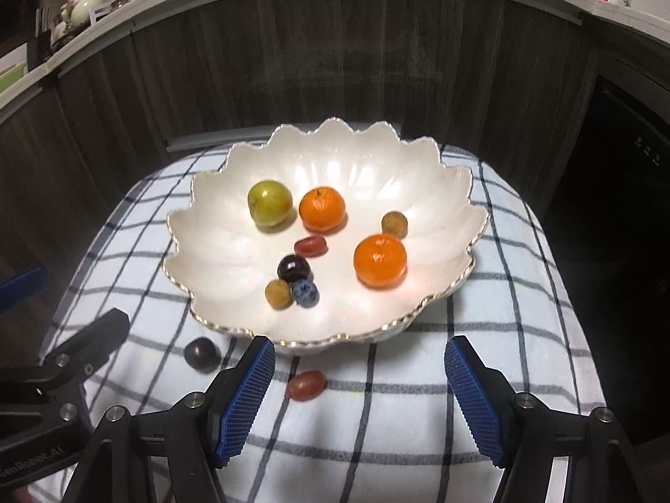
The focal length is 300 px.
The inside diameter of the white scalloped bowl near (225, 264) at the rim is 0.273 m.
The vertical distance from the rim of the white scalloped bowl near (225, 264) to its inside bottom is 0.061 m.
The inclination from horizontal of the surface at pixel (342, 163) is 47 degrees.
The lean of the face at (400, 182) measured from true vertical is 44 degrees.
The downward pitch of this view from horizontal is 48 degrees.
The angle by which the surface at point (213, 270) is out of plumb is 44 degrees.
